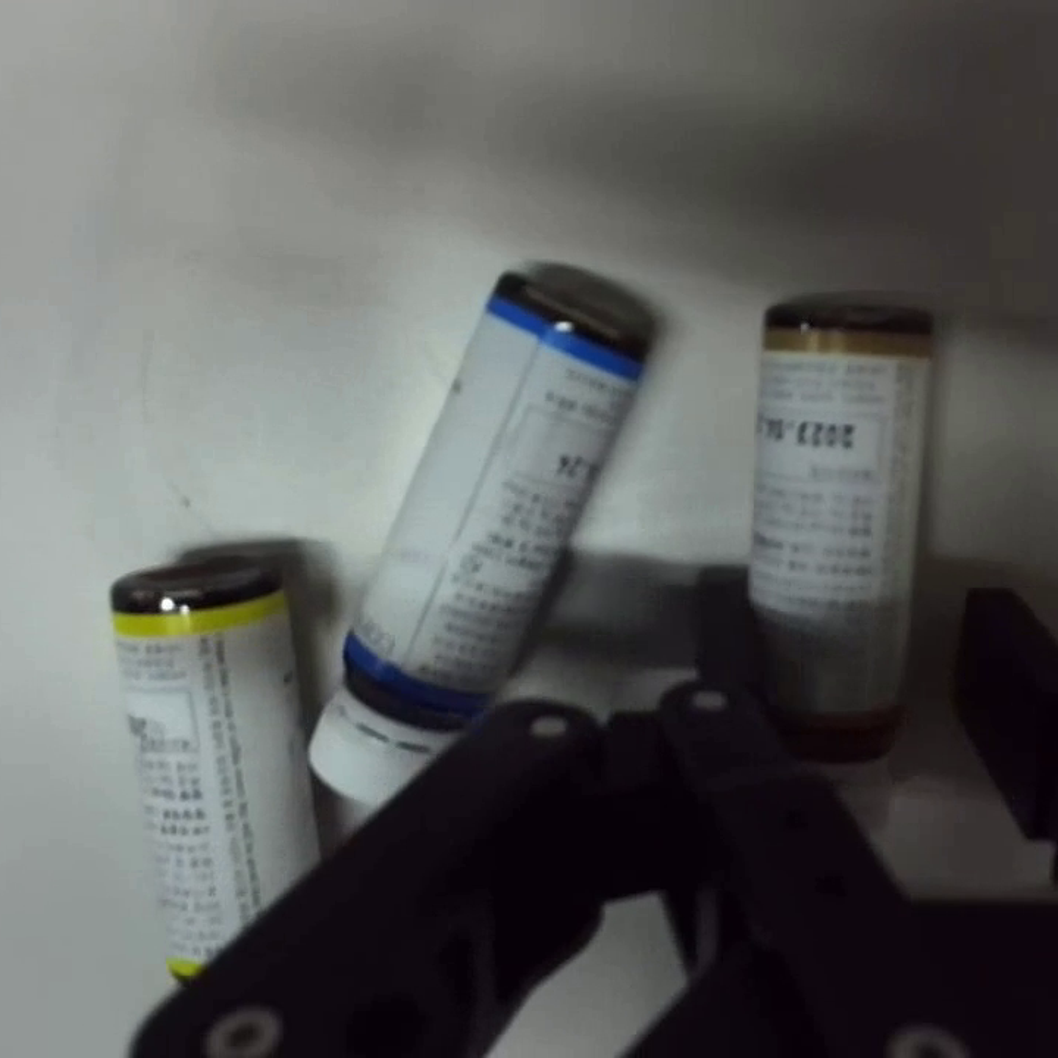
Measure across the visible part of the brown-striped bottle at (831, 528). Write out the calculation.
Real size ≈ 2.4 cm
Endpoints: (751, 523), (918, 534)
Apparent size = √((918 - 751)² + (534 - 523)²) = 167 px
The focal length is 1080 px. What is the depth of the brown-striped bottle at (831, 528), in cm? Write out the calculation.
Distance = focal length × real size / apparent size = 1080 × 2.4 / 167 = 15.5 cm
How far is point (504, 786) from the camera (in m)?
0.108
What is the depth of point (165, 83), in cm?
15.8
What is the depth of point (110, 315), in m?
0.164
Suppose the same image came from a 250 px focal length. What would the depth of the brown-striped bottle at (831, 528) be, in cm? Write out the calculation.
Distance = focal length × real size / apparent size = 250 × 2.4 / 167 = 3.6 cm
